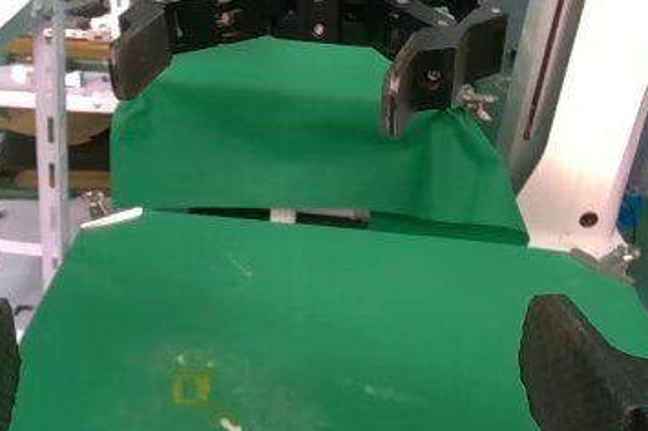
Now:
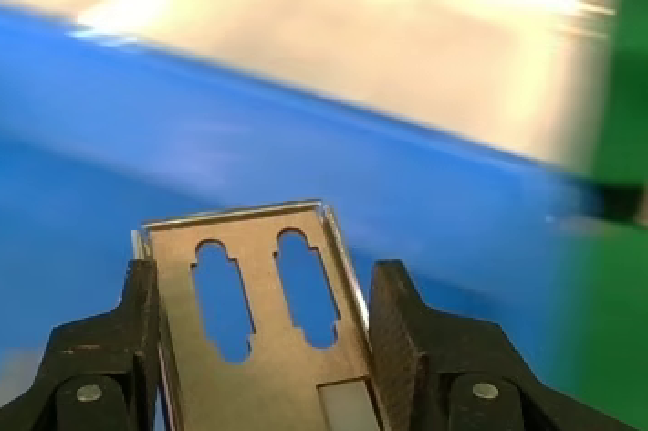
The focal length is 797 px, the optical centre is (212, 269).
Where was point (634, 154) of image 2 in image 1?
[233, 181]
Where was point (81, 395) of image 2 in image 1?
on the gripper
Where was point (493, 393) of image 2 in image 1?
on the gripper
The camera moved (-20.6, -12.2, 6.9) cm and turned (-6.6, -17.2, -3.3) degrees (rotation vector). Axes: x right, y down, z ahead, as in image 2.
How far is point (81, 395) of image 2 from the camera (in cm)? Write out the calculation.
Same point in image 1: it moves with the camera, so can't triangulate
Estimated depth: about 11.9 cm
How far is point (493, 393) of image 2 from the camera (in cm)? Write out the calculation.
Same point in image 1: it moves with the camera, so can't triangulate
Estimated depth: about 11.7 cm
